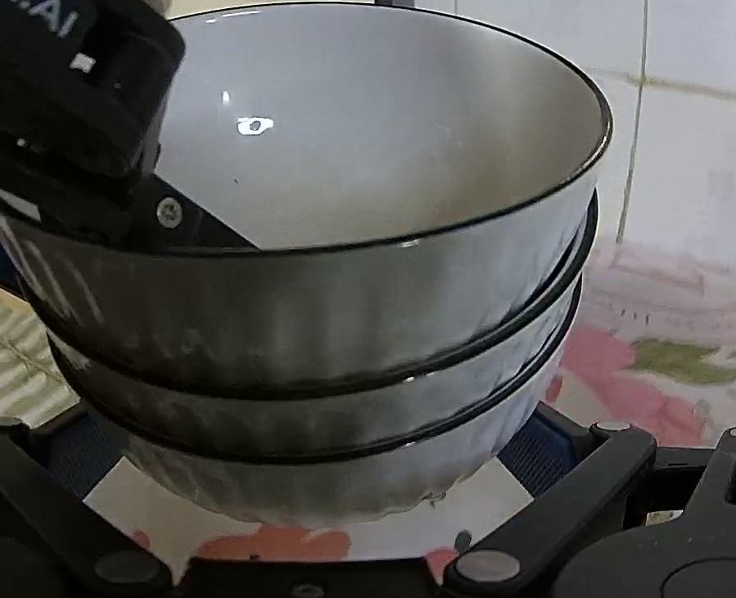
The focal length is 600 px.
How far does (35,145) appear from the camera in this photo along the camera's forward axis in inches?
2.73

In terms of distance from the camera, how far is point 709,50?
359mm

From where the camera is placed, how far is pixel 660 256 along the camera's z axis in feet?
1.43

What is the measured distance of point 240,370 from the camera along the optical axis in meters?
0.08

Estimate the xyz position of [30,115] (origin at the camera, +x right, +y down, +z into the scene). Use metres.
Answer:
(-0.041, -0.022, 0.064)

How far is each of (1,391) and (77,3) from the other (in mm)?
299

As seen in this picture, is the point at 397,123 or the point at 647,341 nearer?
the point at 397,123

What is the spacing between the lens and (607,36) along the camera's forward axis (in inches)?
15.53

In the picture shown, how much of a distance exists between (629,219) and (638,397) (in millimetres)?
201

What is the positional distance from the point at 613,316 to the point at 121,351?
0.34 m

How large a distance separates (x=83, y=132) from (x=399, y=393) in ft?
0.17

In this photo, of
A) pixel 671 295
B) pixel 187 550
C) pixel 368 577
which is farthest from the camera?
pixel 671 295

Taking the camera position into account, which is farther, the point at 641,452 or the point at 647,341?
the point at 647,341

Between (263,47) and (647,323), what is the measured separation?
0.30 m

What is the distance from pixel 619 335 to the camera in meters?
0.34

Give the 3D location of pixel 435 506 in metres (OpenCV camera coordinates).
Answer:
(0.025, 0.074, 0.210)

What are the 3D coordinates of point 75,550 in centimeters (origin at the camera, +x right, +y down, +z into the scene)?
(-3.2, 2.9, 5.8)

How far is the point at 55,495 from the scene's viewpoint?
0.07m

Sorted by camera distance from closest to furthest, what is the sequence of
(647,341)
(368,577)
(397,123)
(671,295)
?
(368,577) → (397,123) → (647,341) → (671,295)

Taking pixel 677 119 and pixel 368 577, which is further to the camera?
pixel 677 119

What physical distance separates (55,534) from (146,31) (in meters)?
0.06

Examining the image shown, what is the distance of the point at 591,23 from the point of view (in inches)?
15.58

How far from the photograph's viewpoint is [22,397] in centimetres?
29.0
